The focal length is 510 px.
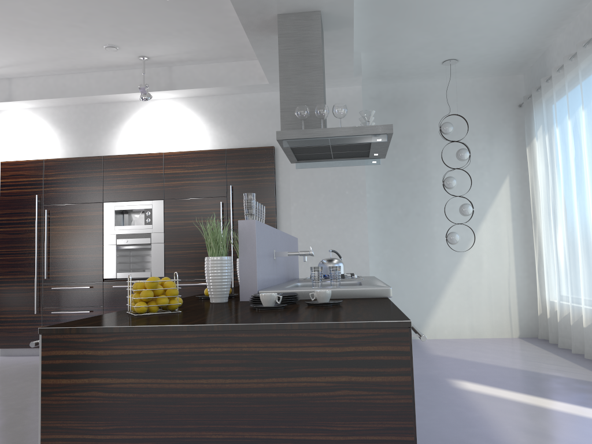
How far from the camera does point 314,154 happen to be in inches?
184

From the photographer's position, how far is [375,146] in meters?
4.40

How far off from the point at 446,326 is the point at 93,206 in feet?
15.9

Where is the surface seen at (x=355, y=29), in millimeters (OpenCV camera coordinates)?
(628, -2036, 5429)

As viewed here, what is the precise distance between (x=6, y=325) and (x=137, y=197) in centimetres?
234

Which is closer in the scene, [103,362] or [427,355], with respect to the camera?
[103,362]

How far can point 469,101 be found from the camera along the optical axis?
22.9 ft

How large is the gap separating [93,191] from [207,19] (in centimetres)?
273

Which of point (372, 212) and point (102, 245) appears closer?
point (102, 245)

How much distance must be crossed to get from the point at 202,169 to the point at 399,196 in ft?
8.75

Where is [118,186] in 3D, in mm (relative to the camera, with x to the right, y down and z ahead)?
(-2242, -448, 6467)

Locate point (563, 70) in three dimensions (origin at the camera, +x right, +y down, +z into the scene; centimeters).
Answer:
(290, -164, 555)

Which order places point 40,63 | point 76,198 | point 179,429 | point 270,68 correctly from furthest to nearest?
point 76,198
point 40,63
point 270,68
point 179,429

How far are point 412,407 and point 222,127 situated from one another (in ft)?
17.4

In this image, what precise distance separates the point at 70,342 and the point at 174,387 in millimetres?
399

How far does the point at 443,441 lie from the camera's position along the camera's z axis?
2953 millimetres

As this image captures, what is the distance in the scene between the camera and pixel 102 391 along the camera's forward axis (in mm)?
1746

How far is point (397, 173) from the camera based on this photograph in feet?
23.0

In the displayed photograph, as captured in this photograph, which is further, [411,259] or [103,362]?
[411,259]

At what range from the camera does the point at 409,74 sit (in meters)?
6.78

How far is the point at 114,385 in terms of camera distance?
174 centimetres

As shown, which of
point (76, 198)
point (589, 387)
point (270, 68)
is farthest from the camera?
point (76, 198)

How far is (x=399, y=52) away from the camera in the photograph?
19.9 ft
